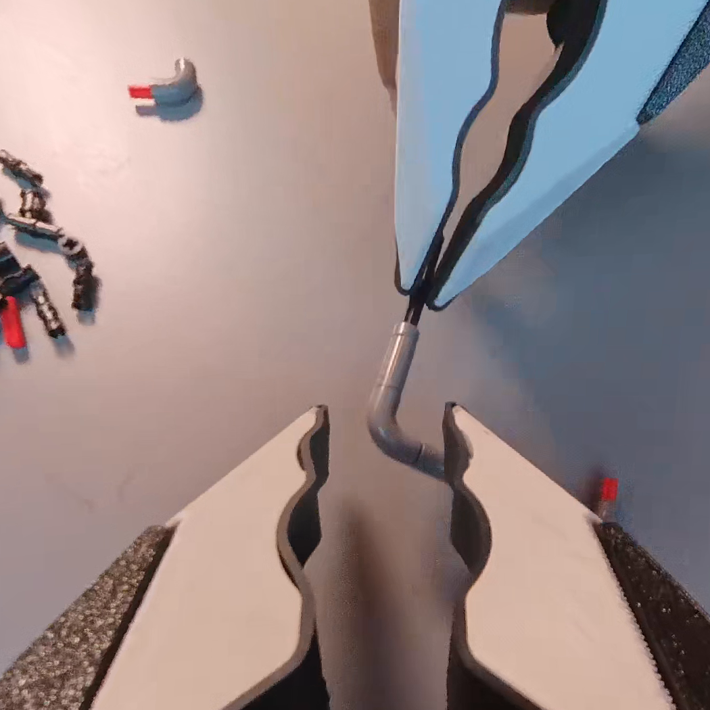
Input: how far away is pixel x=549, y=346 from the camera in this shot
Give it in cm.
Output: Approximately 19.4 centimetres.
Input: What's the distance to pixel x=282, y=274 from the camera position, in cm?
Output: Approximately 19.8 centimetres.
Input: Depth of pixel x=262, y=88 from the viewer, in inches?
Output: Approximately 9.5 inches.
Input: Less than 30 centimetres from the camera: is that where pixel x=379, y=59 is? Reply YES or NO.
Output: YES.
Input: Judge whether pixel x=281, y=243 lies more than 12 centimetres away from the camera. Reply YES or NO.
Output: YES.
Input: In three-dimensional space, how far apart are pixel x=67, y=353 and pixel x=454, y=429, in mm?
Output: Approximately 121 millimetres.
